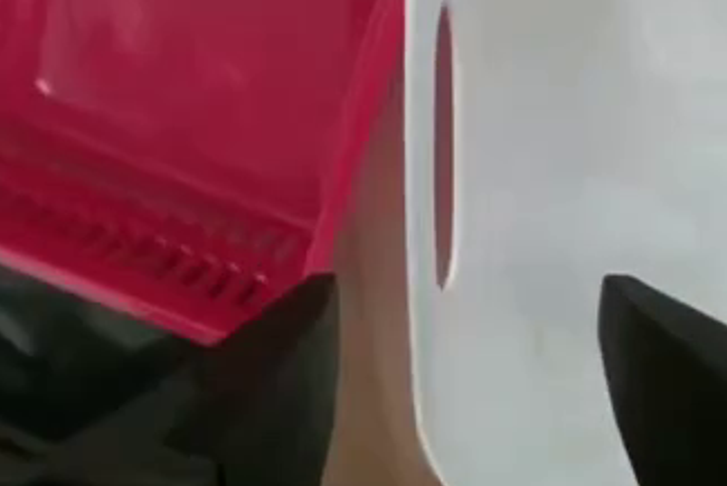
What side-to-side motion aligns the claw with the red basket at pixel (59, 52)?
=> 11.7cm to the left
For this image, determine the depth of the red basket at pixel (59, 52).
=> about 22.2cm
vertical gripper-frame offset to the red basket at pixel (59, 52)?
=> 1.7cm up
